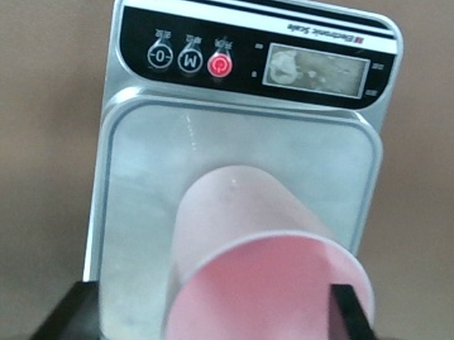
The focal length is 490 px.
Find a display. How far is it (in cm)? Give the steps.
Pixel: (311, 67)
Edges: (267, 63), (363, 80)
Apparent span = sqrt((363 - 267)^2 + (80 - 63)^2) = 97 px
Physical span: about 5.3 cm
Depth = focal length * physical span / apparent span = 490 * 5.3 / 97 = 26.8 cm
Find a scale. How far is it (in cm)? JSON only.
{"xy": [238, 138], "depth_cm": 24.4}
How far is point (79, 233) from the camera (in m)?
0.28
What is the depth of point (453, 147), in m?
0.31
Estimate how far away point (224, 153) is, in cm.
24.4
